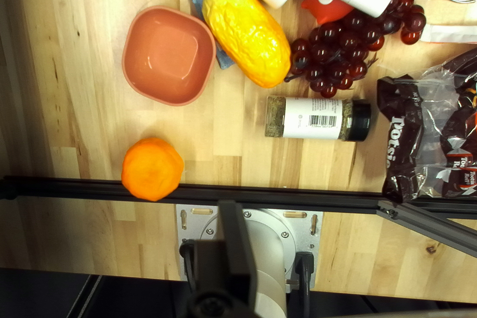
Question: Before I do anything, I need to know how wide the orange is. Reply in plain English.
Answer: A gripper closing on the orange needs an opening of about 7.0 cm.

Question: how wide the pink bowl is? Reply in plain English.
Answer: To fit around the pink bowl, the fingers should spread 9.5 cm.

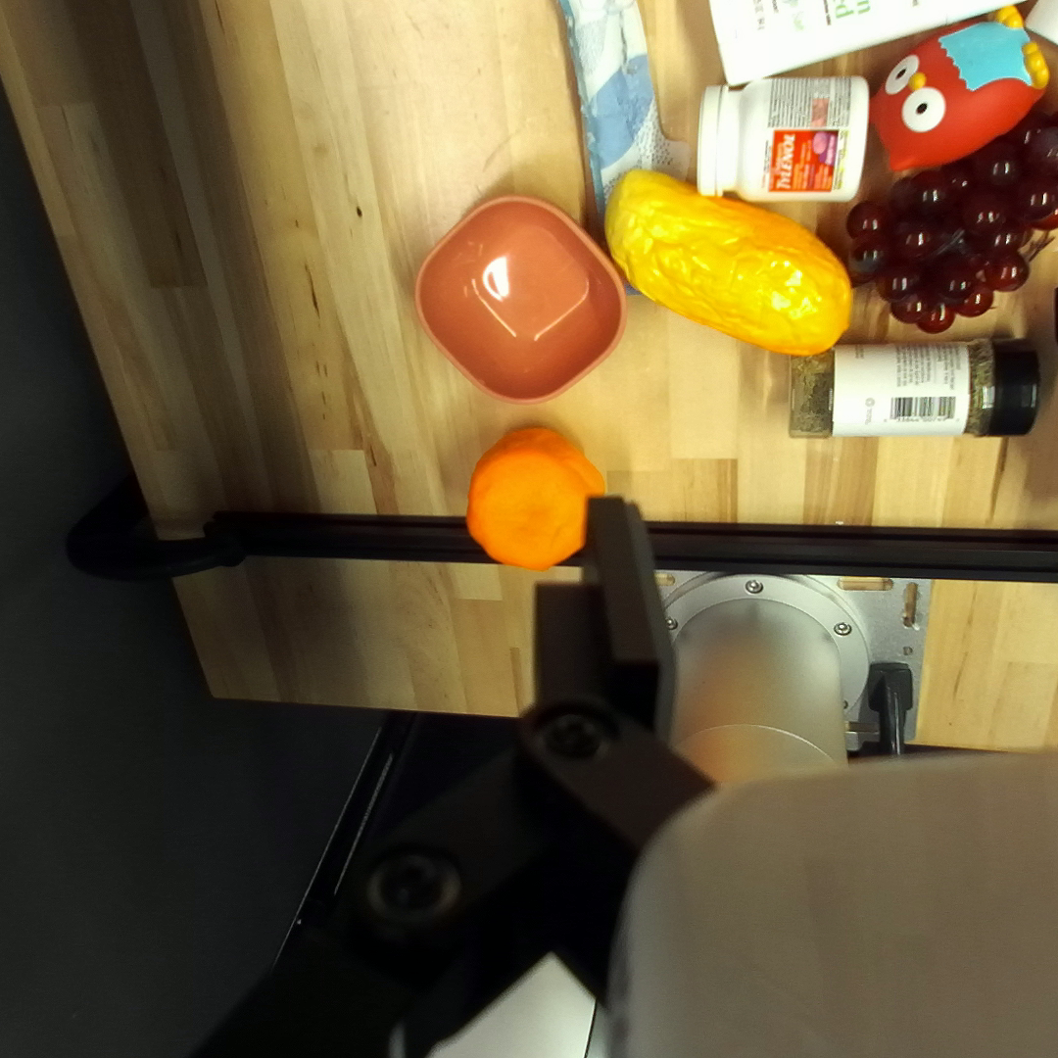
Question: Before I do anything, I need to know how wide the glossy coral rounded-square bowl is. Reply in plain English.
Answer: A gripper closing on the glossy coral rounded-square bowl needs an opening of about 9.6 cm.

